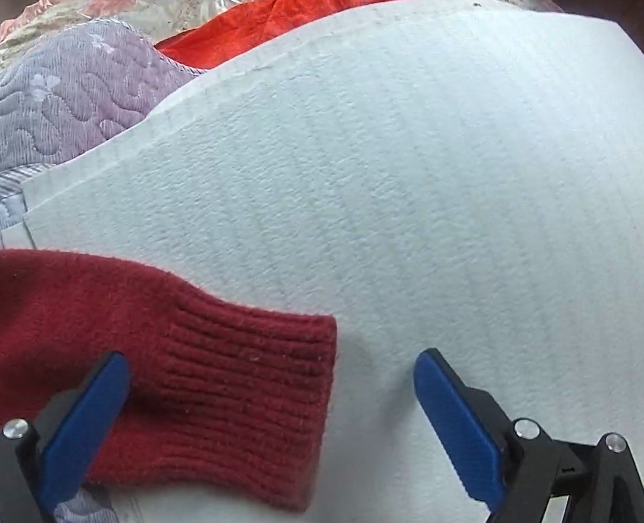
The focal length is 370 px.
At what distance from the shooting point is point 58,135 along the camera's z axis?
162mm

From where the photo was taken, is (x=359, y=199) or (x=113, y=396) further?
(x=359, y=199)

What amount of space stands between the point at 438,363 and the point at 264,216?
0.08 metres

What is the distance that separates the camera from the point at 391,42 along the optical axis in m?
0.14

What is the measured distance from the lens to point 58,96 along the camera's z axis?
16.5cm

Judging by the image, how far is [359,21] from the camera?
5.95 inches

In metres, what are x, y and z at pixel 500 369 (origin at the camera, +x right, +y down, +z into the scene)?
(0.062, 0.036, 0.110)

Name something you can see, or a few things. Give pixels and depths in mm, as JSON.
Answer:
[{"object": "white cloth", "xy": [449, 162], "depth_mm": 125}, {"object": "ribbed cuff", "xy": [246, 394], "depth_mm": 117}]

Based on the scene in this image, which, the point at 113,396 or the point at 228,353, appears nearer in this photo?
the point at 113,396

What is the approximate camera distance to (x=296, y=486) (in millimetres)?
112

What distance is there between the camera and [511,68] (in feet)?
0.43

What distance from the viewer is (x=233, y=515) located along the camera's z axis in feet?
0.39

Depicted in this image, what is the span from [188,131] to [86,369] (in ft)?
0.35

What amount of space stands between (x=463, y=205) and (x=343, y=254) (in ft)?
0.15

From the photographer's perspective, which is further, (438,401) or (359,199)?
(359,199)

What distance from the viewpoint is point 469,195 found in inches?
4.79

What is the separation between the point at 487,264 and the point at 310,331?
64 mm

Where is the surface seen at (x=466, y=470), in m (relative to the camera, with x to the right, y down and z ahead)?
(0.039, 0.053, 0.078)
